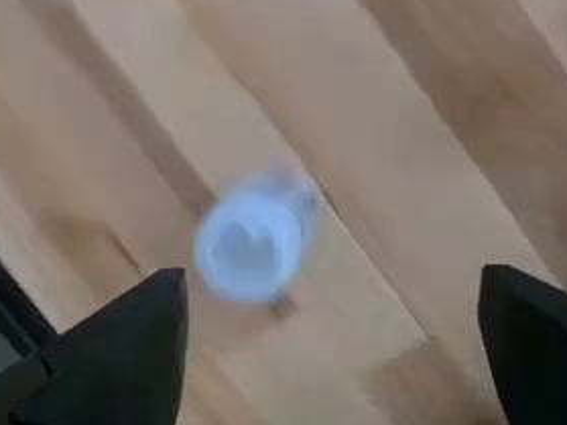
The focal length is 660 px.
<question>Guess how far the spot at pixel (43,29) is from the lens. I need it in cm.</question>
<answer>25.1 centimetres</answer>
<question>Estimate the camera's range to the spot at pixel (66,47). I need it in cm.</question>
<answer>25.2 centimetres</answer>
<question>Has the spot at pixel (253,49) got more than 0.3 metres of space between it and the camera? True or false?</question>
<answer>false</answer>
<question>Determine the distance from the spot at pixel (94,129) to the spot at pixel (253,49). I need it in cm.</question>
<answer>7.1 centimetres</answer>
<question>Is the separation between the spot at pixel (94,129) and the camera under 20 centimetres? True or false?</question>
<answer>false</answer>
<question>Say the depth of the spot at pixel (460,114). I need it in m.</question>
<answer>0.238 metres</answer>
